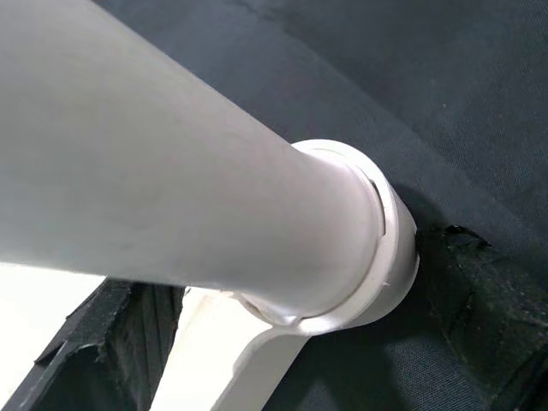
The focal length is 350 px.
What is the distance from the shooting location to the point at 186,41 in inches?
9.17

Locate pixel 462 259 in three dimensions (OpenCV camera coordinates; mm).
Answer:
(41, 13, 76)

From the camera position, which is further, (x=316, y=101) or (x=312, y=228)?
(x=316, y=101)

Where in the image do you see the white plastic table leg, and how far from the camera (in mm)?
(171, 171), 54 mm

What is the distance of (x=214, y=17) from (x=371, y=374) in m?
0.217

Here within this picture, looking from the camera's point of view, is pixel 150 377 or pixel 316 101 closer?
pixel 150 377

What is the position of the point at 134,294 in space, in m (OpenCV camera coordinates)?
(-0.028, 0.019, 0.068)

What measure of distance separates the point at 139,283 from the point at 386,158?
9.9 cm

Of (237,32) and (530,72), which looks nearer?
(530,72)

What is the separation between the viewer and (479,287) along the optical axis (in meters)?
0.069

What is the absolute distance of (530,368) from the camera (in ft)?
0.202

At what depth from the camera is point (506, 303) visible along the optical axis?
6.4 cm

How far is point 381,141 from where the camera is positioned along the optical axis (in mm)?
136

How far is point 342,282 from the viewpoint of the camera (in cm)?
7.8

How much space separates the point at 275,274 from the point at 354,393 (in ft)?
0.235

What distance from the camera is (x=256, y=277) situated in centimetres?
6.8

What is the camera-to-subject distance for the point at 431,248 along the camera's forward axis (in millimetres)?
85

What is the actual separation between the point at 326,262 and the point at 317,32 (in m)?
0.135
